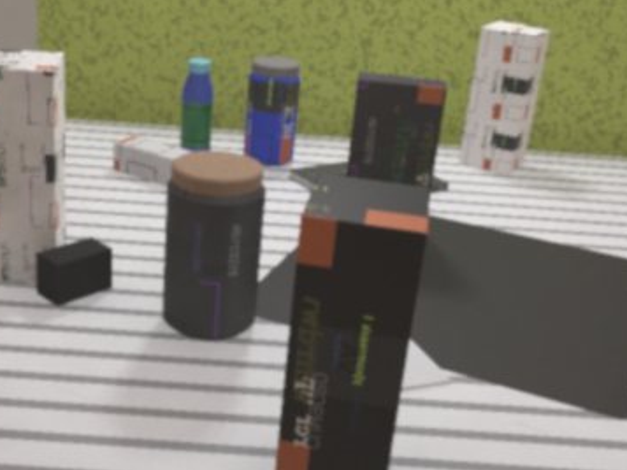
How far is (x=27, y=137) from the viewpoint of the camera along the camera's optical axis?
782 mm

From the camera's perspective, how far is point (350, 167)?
0.999 m

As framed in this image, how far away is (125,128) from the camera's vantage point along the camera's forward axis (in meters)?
1.318

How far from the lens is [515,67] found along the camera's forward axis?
1229 millimetres

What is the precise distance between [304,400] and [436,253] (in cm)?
47.2

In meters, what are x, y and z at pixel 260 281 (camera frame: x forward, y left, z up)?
(0.894, 0.053, -0.047)

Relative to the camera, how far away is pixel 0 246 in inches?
32.30

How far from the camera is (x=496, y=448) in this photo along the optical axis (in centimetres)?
68.0

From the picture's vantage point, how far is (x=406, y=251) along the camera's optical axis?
20.19 inches

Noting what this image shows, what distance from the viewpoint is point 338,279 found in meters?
0.526

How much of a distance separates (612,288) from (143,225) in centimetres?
50.5

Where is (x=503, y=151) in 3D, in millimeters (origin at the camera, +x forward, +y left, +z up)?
(1273, -262, 116)

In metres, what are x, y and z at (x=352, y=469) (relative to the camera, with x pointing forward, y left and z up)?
(0.575, -0.024, -0.149)

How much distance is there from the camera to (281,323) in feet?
2.687
